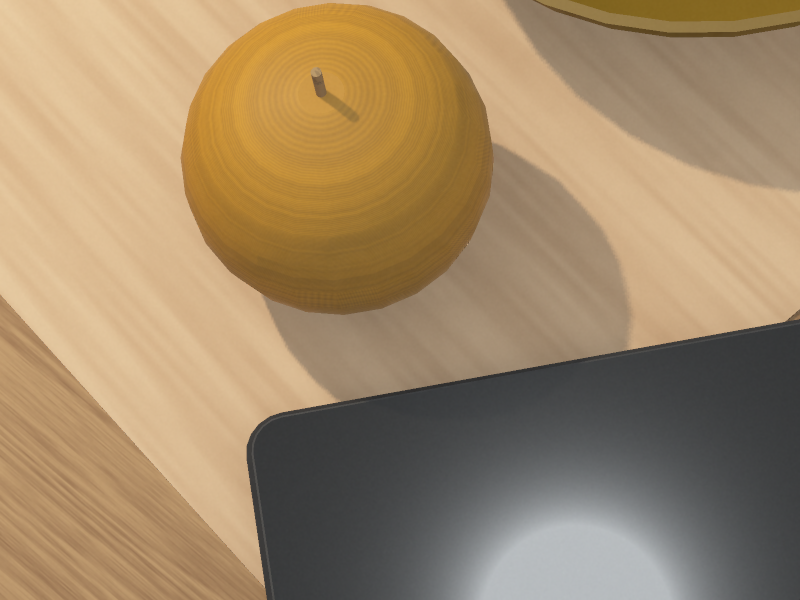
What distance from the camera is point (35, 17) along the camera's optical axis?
0.803 metres

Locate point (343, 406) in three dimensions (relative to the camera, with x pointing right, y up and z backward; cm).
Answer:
(-1.4, -2.6, -74.2)

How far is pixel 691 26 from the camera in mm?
732

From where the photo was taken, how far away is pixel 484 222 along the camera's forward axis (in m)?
0.768

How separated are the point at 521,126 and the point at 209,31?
8.6 centimetres

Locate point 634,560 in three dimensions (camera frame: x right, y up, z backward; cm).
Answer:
(5.5, -6.1, -72.0)

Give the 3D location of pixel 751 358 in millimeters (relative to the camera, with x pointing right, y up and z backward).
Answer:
(84, -14, -738)

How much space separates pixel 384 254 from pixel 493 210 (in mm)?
63

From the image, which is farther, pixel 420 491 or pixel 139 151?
pixel 139 151

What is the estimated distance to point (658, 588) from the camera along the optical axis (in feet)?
2.352

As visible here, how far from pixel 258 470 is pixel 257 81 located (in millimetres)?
95

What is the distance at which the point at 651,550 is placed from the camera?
72.1cm

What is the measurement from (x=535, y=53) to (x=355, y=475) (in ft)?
0.410

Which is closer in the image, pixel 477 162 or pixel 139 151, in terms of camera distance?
pixel 477 162

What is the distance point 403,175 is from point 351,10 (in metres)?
0.046

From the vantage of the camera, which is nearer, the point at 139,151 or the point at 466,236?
the point at 466,236

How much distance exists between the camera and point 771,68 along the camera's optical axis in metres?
0.778

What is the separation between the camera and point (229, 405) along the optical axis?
0.754 meters

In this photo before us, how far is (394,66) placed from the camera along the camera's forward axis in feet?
2.340

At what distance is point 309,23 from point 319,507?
115mm

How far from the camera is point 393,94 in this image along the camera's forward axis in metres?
0.709
